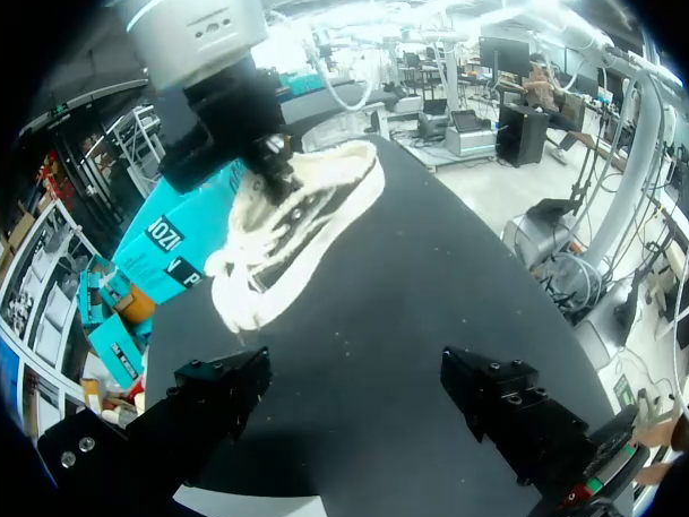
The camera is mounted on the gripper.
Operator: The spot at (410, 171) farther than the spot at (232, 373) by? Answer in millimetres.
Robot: 420 millimetres.
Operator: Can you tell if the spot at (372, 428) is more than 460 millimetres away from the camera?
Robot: No.
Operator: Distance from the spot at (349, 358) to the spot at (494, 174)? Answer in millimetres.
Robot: 2004 millimetres.
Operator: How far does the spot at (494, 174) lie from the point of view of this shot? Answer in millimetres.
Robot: 1612 millimetres.
